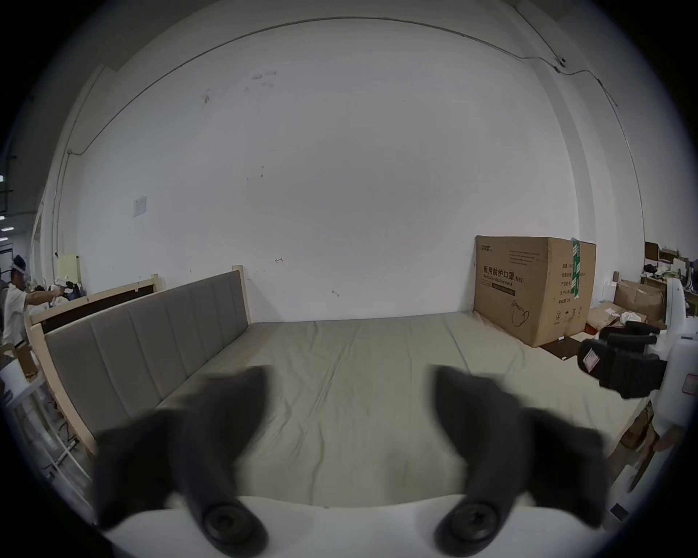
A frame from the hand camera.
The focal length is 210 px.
Along the viewing direction, how far away is the surface at [376, 269]? No need to be exact. -> 1197 mm
Please report the distance between the lens and the surface at [378, 386]. No need to be exact. -> 605 mm
Let me know the depth of the surface at [480, 276]. No need to be exact. -> 1149 mm
please estimate depth for the surface at [431, 187]
No need to be exact. -> 1117 mm
how far is it the surface at [378, 386] to the surface at [315, 182]
No need to be exact. -> 1083 mm
For this image, determine the depth of the surface at [315, 182]. No need to be exact. -> 1112 mm
Give the depth of the surface at [327, 179] relative to the camera. No need to be exact. -> 1110 mm
Estimate the distance from the camera to the surface at [490, 239]. No need to be exact. -> 1017 mm
